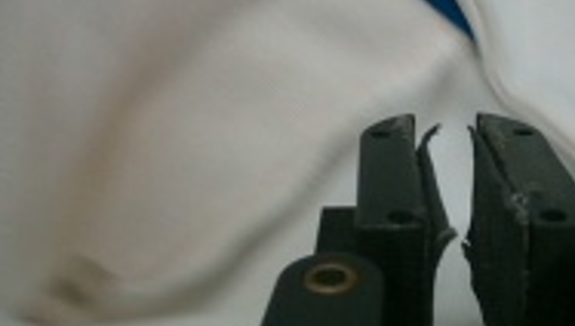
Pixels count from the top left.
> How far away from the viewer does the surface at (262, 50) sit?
0.180 meters
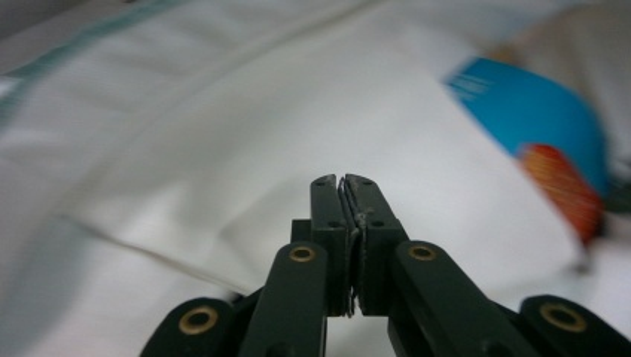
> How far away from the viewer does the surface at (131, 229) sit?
0.221 meters
